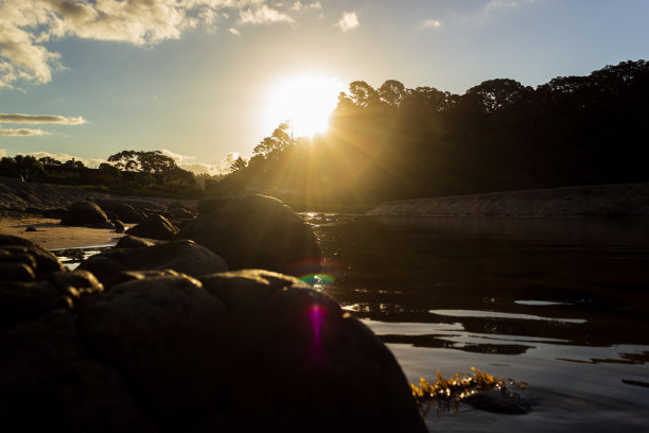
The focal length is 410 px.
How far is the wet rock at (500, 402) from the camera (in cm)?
235.6
